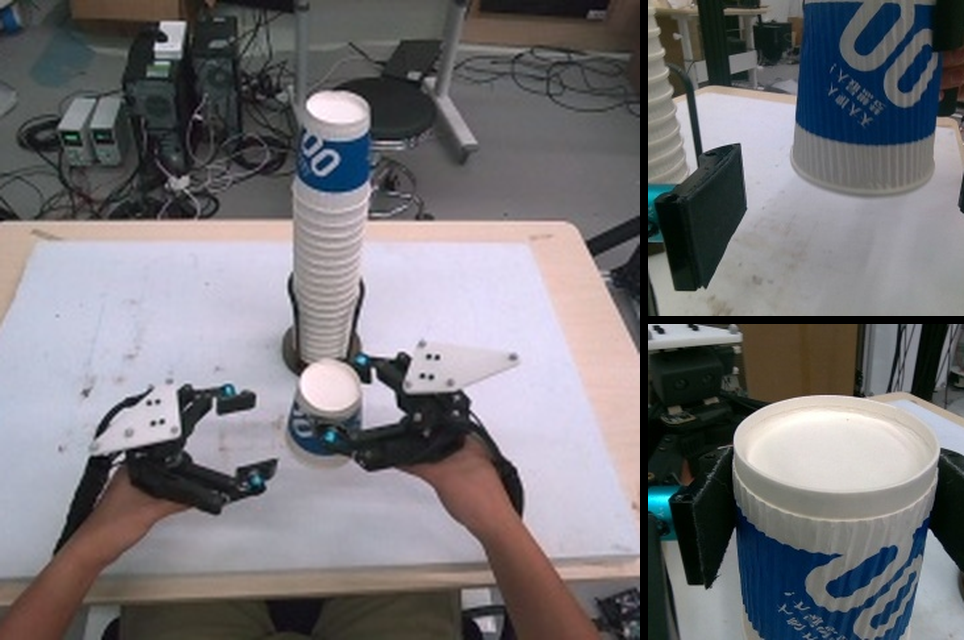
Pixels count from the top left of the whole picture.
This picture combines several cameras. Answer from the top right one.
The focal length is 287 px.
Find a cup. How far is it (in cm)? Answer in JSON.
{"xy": [864, 99], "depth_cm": 11.1}
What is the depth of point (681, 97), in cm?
57.5
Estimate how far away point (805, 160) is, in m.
0.132
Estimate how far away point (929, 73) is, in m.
0.112
